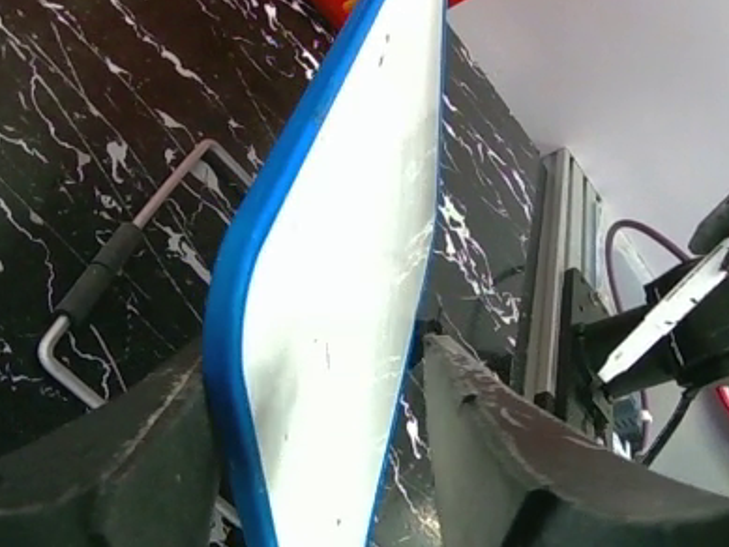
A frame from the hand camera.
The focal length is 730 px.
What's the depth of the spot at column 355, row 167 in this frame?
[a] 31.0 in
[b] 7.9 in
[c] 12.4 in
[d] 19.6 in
b
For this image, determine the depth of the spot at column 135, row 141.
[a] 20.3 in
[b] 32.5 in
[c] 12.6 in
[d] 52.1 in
c
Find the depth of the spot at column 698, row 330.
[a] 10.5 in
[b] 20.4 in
b
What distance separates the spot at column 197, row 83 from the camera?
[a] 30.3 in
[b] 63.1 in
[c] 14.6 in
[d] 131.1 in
c
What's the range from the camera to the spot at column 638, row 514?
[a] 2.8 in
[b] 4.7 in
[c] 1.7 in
a
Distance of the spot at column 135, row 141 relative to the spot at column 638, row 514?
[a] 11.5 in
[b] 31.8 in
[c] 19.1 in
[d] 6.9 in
a
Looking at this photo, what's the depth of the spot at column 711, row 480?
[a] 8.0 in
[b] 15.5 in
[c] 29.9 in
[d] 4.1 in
c
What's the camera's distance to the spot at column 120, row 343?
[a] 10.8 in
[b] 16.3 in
a
